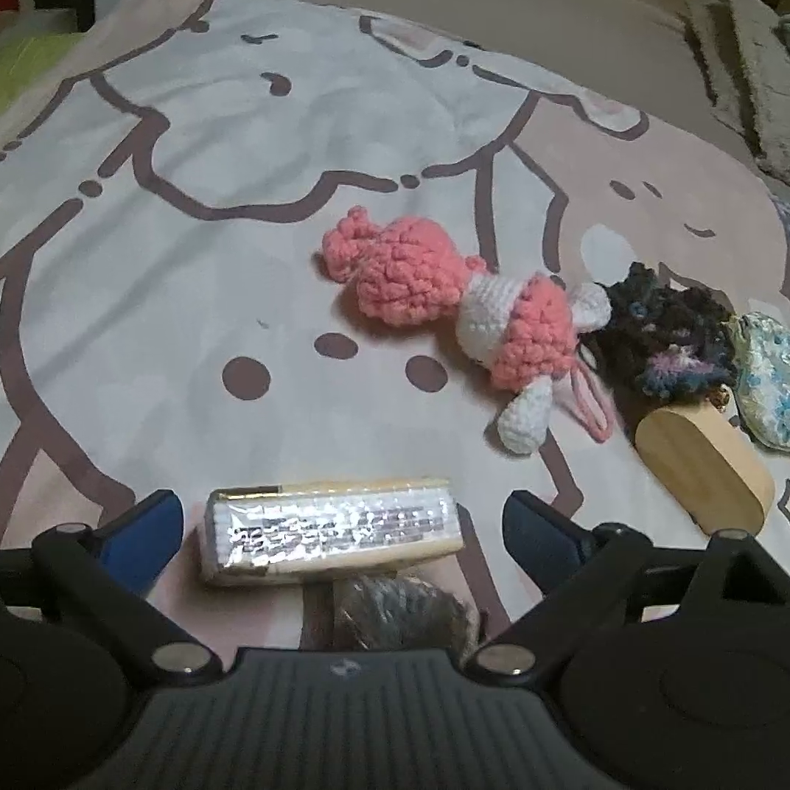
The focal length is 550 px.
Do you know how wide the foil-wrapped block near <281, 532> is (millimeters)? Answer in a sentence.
The true width of the foil-wrapped block near <281, 532> is 27 millimeters.

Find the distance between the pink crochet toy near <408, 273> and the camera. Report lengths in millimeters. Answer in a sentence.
From the look of it, the pink crochet toy near <408, 273> is 232 millimeters from the camera.

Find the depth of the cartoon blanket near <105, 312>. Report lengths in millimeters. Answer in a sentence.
In camera coordinates, the cartoon blanket near <105, 312> has a depth of 222 millimeters.

